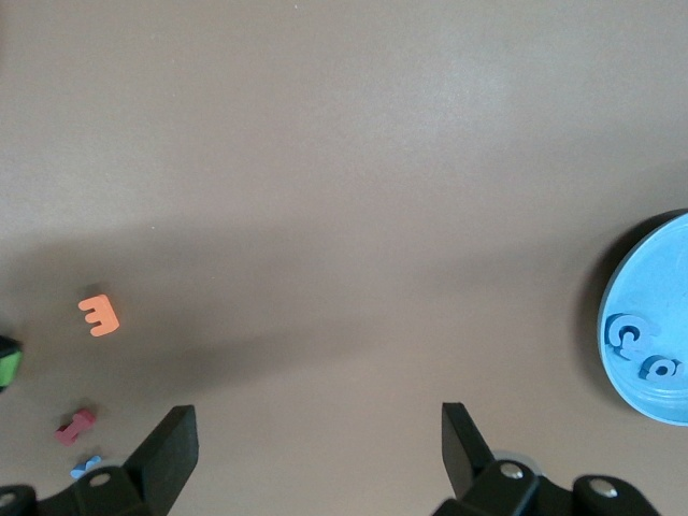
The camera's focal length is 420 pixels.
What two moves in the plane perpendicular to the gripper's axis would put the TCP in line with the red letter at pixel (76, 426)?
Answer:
Left by 8.5 inches; down by 4.0 inches.
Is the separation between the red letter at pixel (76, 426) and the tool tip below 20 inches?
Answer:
Yep.
